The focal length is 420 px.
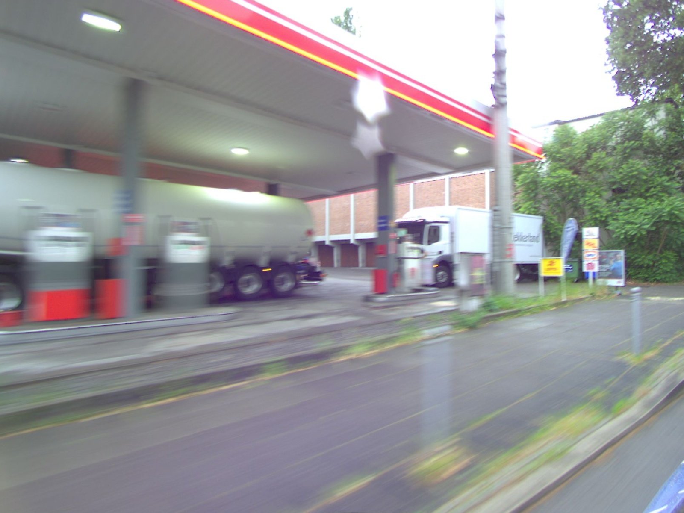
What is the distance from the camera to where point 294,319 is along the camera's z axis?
9222 mm

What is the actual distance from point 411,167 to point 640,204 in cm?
1337

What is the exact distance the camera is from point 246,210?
13131 millimetres

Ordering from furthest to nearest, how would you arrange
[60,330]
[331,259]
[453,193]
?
[331,259] > [453,193] > [60,330]

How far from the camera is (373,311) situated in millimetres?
10583

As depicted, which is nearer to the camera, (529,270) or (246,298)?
(246,298)

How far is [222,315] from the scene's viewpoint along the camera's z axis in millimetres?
9138

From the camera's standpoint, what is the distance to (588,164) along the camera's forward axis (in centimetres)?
2301

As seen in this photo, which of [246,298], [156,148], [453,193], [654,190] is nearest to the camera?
[246,298]

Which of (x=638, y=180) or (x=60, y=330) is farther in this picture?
(x=638, y=180)

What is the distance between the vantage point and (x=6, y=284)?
361 inches

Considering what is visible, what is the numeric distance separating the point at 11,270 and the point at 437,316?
8943mm

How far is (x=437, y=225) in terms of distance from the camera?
61.4ft

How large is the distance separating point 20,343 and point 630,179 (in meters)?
25.5

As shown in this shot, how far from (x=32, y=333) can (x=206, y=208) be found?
5861mm

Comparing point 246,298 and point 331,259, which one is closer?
point 246,298

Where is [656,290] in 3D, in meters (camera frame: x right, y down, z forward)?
(12.05, 1.24, 15.88)

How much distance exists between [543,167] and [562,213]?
129 inches

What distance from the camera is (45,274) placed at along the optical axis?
746cm

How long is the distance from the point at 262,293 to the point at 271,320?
6140 mm

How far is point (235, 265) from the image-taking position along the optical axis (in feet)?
42.2

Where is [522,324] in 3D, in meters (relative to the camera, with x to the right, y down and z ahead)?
(3.56, 1.29, 8.26)

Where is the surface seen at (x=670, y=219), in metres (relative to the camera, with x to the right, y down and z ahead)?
(15.50, -1.70, 19.46)
